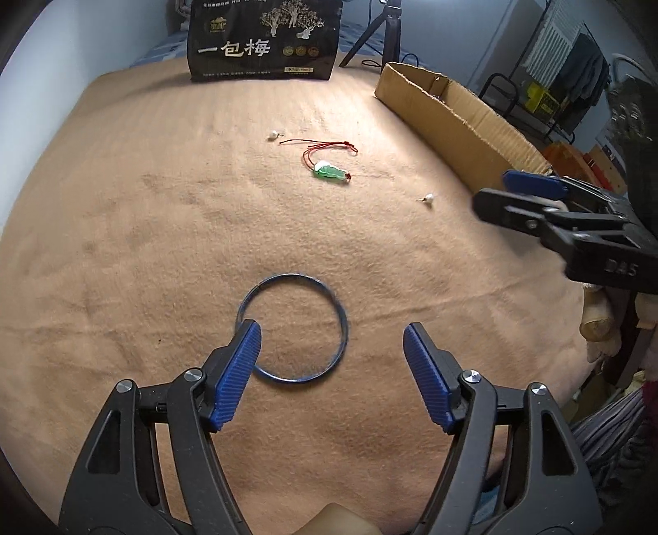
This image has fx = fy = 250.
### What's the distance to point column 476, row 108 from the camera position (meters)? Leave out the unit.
0.333

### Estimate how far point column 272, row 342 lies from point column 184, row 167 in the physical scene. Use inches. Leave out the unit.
6.9

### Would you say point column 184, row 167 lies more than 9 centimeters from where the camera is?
yes

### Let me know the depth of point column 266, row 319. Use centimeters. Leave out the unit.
15.1

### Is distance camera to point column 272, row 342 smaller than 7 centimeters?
no

